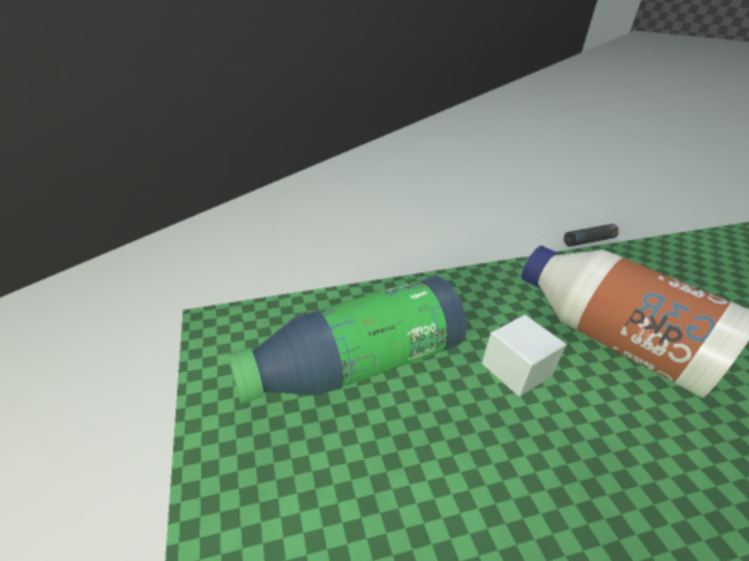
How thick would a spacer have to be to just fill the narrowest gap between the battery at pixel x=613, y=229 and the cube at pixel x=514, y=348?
15.0 cm.
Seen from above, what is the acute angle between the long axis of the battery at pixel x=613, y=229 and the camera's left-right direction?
20°.
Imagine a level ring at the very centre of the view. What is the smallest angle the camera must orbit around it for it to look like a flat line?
38°.
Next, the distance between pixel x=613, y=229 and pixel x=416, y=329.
26.2 cm.
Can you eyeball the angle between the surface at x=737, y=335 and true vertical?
60°.
